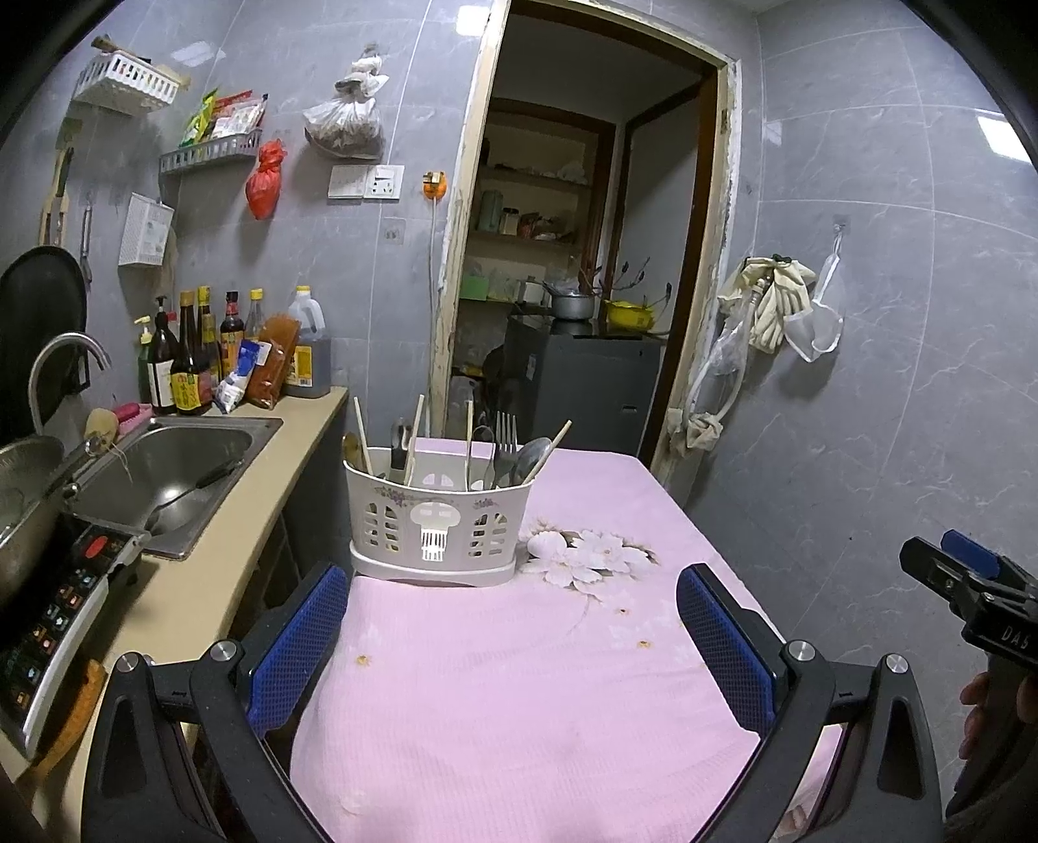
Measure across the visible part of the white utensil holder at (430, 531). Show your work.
Real size ~ 17.3 cm
Edge pixels: (350, 512), (521, 523)
Size in the image = sqrt((521 - 350)**2 + (523 - 512)**2) = 171 px
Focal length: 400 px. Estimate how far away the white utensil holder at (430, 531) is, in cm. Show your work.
Depth = focal length * real size / size in the image = 400 * 17.3 / 171 = 40.5 cm
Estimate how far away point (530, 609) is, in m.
0.395
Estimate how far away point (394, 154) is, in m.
0.693
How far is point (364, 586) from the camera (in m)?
0.388
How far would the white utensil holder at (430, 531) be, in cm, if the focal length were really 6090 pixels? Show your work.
Depth = focal length * real size / size in the image = 6090 * 17.3 / 171 = 616.1 cm
